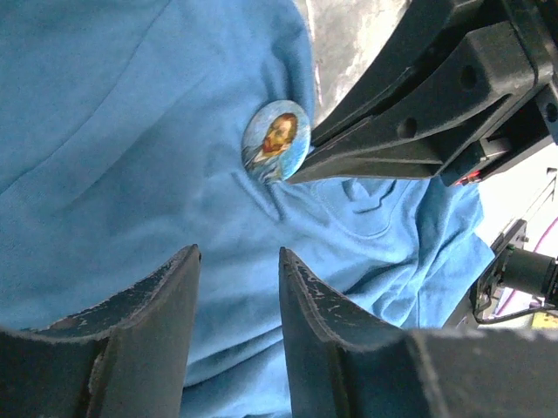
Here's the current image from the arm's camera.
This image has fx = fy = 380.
Operator: How much do the fingers need to go left or right to get in line with the cloth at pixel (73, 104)?
Robot: 6 cm to the left
Operator: What's the camera's distance to the cloth?
Robot: ~15 cm
